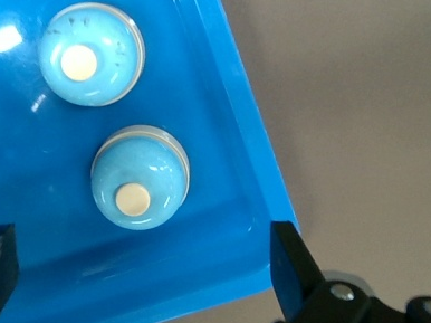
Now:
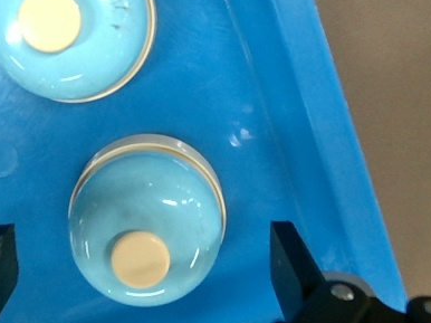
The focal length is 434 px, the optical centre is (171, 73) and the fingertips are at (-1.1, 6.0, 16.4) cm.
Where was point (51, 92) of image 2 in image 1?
[80, 101]
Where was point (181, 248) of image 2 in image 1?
[157, 194]
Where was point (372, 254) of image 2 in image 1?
[274, 195]
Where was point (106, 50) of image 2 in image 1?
[112, 78]
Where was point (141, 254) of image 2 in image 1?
[133, 197]
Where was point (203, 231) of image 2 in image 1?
[172, 184]
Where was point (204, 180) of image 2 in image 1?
[173, 153]
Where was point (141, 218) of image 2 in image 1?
[133, 176]
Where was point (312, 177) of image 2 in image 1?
[238, 150]
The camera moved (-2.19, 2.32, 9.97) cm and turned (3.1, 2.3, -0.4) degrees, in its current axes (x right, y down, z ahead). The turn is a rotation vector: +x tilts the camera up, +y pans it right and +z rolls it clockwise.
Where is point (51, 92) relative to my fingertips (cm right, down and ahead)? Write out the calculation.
Same point in image 1: (80, 101)
Lens distortion: small
Corrected for the turn = (80, 101) rotated by (-3.1, -2.3, 0.4) degrees = (61, 124)
Parallax in y = 124 − 92 = 32 px
Pixels from centre = 124 − 73 = 51 px
Depth = (focal length × move down − pixels from centre × move ahead) / parallax = (434 × 2.32 − 51 × 9.97) / 32 = (1006.88 − 508.47) / 32 = 498.41 / 32 = 15.6 cm
Right of the camera = (x − centre x) × depth / focal length = (51 − 171) × 15.6 / 434 = -4.3 cm
Down from the camera = (y − centre y) × depth / focal length = (92 − 73) × 15.6 / 434 = 0.7 cm
From the fingertips = (right, down, depth) − fingertips = (-4.3, 0.7, 15.6) − (-1.1, 6.0, 16.4) = (-3.2, -5.3, -0.8) cm
Between the fingers? no
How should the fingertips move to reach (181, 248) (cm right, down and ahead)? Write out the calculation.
Same point in image 1: (157, 194)
Lens distortion: small
Corrected for the turn = (157, 194) rotated by (-3.1, -2.3, 0.4) degrees = (138, 220)
Parallax in x = 138 − 181 = -43 px
Pixels from centre = 138 − 171 = -33 px
Depth = (focal length × move right − pixels from centre × move ahead) / parallax = (434 × (-2.19) − (-33) × 9.97) / (-43) = (-950.46 − (-329.01)) / (-43) = -621.45 / (-43) = 14.5 cm
Right of the camera = (x − centre x) × depth / focal length = (181 − 171) × 14.5 / 434 = 0.3 cm
Down from the camera = (y − centre y) × depth / focal length = (248 − 73) × 14.5 / 434 = 5.8 cm
From the fingertips = (right, down, depth) − fingertips = (0.3, 5.8, 14.5) − (-1.1, 6.0, 16.4) = (1.4, -0.2, -1.9) cm
Between the fingers? yes
